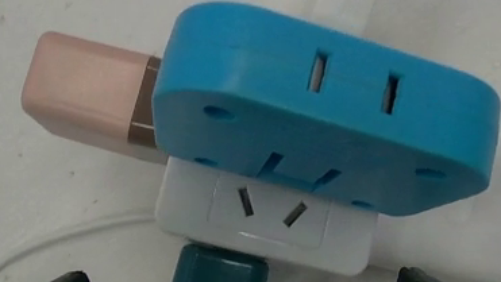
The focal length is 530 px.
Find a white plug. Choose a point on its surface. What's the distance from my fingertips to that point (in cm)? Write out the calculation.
Where the fingertips would meet: at (244, 280), depth: about 14.8 cm
White plug: at (208, 205), depth: about 13.7 cm
Forward = object depth - fingertip depth = 13.7 - 14.8 = -1.1 cm
Right of the fingertips: about -0.9 cm
Down from the fingertips: about -2.1 cm
Distance = sqrt(forward^2 + right^2 + down^2) = sqrt((-1.1)^2 + (-0.9)^2 + (-2.1)^2) = 2.5 cm
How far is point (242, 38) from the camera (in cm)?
8.5
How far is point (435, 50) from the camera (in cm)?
21.8
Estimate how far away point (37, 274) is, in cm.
22.2
